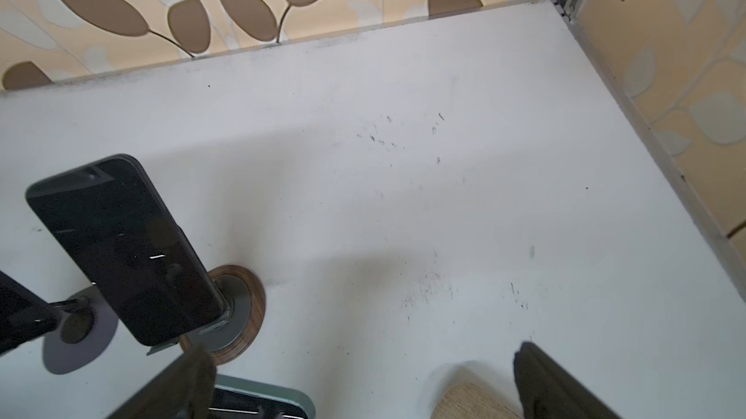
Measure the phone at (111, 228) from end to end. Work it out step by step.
Real size ≈ 14.3 cm
Edge pixels: (75, 169), (178, 335)
Size in the image = sqrt((178 - 75)^2 + (335 - 169)^2) = 195 px
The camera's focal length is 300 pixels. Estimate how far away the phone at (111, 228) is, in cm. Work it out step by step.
Distance = focal length * real size / size in the image = 300 * 14.3 / 195 = 22.0 cm
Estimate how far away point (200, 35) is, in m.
0.53
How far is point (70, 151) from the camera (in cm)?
46.0
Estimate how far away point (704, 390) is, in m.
0.25
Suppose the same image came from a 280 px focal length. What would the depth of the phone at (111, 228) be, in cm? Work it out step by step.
Distance = focal length * real size / size in the image = 280 * 14.3 / 195 = 20.5 cm
